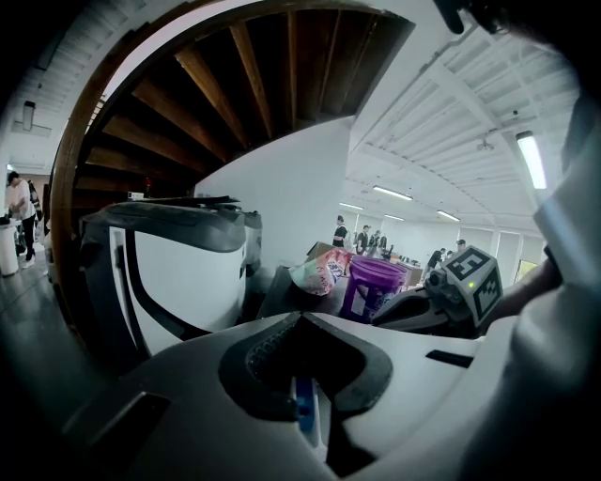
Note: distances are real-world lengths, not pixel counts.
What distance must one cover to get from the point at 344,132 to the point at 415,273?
406.7 cm

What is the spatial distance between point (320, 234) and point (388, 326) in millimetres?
1490

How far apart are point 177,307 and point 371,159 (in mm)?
3181

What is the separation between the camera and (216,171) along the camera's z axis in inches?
54.52

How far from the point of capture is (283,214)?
5.055 feet

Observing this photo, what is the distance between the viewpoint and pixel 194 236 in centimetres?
32.3

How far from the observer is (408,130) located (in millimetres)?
1346

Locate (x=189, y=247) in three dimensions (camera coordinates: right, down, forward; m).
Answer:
(-0.279, 0.014, 0.309)

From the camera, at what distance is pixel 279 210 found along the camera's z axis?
5.015 ft

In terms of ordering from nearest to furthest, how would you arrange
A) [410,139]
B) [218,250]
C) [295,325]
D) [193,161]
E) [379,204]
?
[295,325]
[218,250]
[193,161]
[410,139]
[379,204]

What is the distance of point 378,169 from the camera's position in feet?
8.640

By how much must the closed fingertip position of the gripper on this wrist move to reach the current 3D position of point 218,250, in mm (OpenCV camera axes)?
(-236, -29, 261)

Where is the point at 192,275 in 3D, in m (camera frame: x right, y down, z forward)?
(-0.289, 0.092, 0.326)

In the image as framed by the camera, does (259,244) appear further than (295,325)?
Yes

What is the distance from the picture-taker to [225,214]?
456 mm

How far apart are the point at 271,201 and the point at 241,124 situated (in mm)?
828

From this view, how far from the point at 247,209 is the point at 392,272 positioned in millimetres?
1493

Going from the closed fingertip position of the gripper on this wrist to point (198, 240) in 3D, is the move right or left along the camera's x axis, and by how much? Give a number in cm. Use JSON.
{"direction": "left", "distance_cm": 27.0}

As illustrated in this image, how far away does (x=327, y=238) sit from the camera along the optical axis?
1644 millimetres

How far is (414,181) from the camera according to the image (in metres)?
2.613

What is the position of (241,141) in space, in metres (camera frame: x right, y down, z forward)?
(-0.569, -1.001, 1.186)

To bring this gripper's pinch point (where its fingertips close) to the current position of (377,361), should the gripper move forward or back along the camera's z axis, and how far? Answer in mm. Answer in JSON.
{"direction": "back", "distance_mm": 66}

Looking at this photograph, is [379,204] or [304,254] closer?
[304,254]

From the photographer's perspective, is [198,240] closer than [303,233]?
Yes

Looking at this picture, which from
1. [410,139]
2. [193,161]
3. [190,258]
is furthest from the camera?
[410,139]

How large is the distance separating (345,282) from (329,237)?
3.377 ft

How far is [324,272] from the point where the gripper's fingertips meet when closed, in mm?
389
